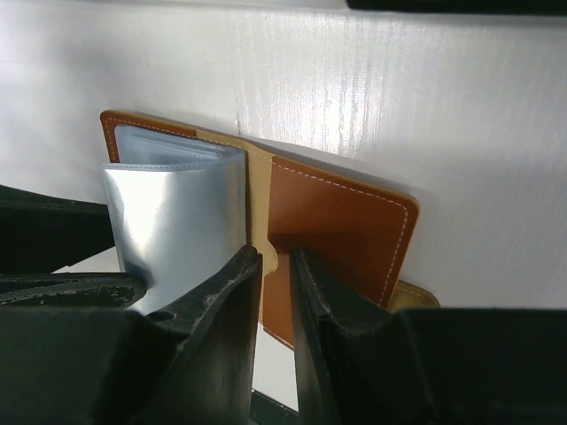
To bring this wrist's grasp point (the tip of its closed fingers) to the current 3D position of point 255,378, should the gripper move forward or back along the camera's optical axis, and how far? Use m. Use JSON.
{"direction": "forward", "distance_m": 0.090}

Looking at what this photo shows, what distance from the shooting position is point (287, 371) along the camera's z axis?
215 mm

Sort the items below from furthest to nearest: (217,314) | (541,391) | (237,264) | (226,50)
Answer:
(226,50) > (237,264) > (217,314) > (541,391)

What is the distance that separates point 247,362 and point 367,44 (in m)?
0.10

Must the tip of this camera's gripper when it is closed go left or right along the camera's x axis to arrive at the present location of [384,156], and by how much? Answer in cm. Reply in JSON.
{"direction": "right", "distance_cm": 3.9}

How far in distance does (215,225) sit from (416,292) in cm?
8.9

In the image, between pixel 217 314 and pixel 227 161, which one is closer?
pixel 217 314

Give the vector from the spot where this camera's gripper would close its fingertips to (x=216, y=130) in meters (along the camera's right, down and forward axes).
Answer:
(-0.027, -0.054, 0.007)

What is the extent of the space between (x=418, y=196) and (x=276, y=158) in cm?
5.5

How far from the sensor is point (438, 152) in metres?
0.11

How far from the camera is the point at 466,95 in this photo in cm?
10.3

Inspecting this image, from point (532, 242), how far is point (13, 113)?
0.31m

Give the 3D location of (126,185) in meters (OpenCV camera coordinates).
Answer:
(-0.066, -0.010, 0.148)

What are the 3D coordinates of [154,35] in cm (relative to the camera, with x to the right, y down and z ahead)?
(-5.5, -7.6, 15.1)

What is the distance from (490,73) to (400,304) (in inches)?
3.54

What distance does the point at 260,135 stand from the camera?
146 millimetres

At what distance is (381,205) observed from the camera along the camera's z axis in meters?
0.12

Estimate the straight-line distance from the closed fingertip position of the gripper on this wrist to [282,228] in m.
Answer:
0.01

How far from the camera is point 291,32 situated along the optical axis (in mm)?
120

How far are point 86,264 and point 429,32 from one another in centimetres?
29.5

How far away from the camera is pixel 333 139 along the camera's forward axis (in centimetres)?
13.1

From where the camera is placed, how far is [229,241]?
0.536 ft

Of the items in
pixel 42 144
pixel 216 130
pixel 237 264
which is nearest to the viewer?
pixel 237 264

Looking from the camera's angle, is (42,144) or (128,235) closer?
(128,235)

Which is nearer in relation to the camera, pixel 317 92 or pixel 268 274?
pixel 317 92

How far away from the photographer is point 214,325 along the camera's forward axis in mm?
66

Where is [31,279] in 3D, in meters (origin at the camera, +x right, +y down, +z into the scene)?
(-0.098, 0.027, 0.135)
